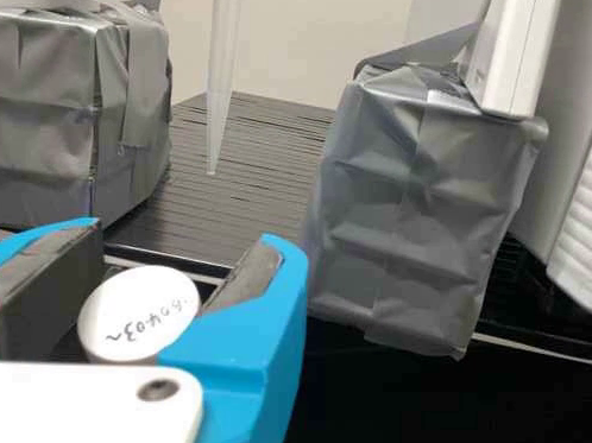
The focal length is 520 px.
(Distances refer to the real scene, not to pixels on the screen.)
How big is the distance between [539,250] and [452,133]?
0.083 meters

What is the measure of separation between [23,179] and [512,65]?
0.814ft

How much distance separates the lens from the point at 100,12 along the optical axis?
0.298 metres

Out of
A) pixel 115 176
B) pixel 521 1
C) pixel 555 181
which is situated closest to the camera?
pixel 521 1

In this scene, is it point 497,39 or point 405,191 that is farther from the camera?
point 405,191

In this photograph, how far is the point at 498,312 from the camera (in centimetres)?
28.5

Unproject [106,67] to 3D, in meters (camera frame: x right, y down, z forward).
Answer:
(-0.096, -0.079, 0.270)

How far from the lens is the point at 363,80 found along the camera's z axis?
217mm

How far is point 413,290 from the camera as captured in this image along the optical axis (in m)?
0.246

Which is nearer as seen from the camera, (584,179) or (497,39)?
(497,39)

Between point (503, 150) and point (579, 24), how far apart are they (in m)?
0.081

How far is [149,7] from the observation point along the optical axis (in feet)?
1.265

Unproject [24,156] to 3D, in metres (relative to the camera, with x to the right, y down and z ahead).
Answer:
(-0.141, -0.034, 0.281)

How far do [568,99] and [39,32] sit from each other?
25.4 centimetres

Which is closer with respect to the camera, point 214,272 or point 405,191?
point 405,191

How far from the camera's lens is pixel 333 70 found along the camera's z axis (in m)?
0.750

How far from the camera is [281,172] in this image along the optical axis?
460mm

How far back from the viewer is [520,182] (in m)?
0.216

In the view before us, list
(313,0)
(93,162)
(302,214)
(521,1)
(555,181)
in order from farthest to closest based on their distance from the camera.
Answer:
(313,0) > (302,214) > (93,162) > (555,181) > (521,1)

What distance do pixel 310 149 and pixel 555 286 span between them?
0.339m

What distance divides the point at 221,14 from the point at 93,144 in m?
0.104

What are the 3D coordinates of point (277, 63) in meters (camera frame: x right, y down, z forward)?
(-0.027, -0.236, 0.768)

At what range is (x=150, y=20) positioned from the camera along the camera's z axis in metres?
0.334
